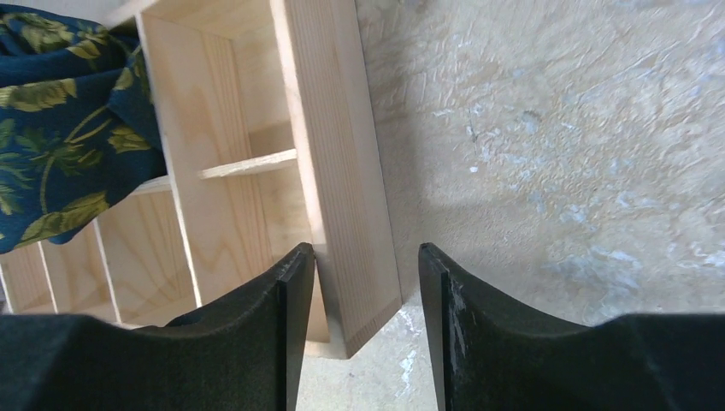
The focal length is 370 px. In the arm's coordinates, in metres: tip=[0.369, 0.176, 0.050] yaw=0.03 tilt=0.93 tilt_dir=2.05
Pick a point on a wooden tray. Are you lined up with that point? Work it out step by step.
Wooden tray: at (270, 186)
Spot straight below the gripper: (365, 249)
Error right in the image ~ -0.075 m
Error up in the image ~ 0.023 m
Image right, in the arm's axes = (cos(yaw), sin(yaw)) = (cos(0.03), sin(0.03)) = (1.000, 0.030)
Image up, in the arm's axes = (-sin(yaw), cos(yaw)) = (-0.030, 1.000)
Move = error right * image right + error up * image up = -0.075 * (1.000, 0.030) + 0.023 * (-0.030, 1.000) = (-0.076, 0.021) m
Target = tip + move = (0.369, 0.176) + (-0.076, 0.021) = (0.293, 0.197) m
Length of the move = sqrt((-0.076)**2 + 0.021**2) = 0.079 m
Lined up (within 0.02 m)? 0.079 >= 0.02, so no
